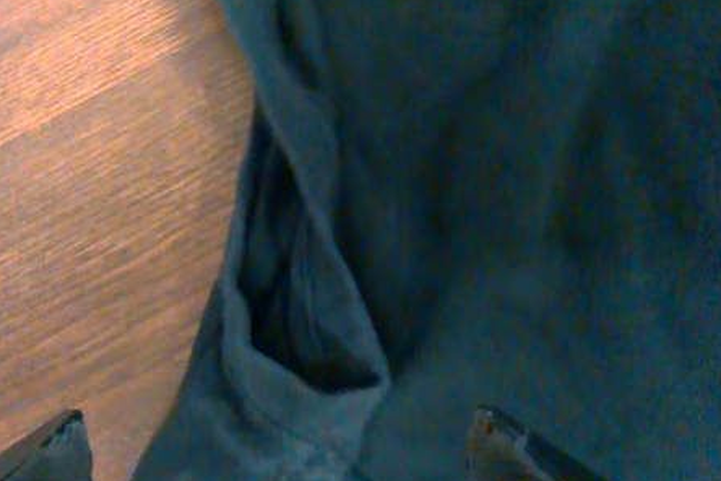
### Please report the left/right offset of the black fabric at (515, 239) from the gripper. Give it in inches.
2.8 in right

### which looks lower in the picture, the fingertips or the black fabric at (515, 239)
the fingertips

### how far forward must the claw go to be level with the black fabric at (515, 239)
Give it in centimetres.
~7.4 cm

